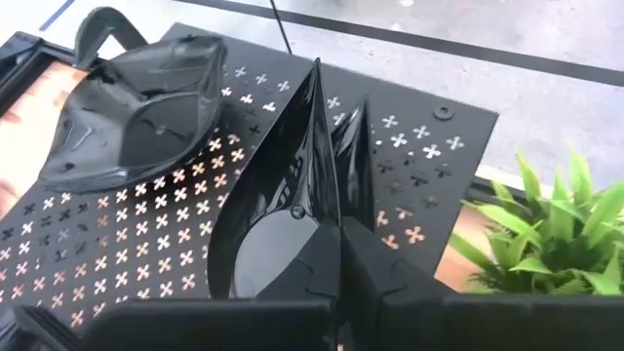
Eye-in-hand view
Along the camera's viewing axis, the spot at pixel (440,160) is 144 mm out.
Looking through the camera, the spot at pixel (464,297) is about 38 mm away.
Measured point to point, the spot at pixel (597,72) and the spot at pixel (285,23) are 1325 mm apart.
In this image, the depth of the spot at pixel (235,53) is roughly 197 mm.
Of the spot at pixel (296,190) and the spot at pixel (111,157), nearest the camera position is the spot at pixel (296,190).
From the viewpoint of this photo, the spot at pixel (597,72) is 1156 mm away.
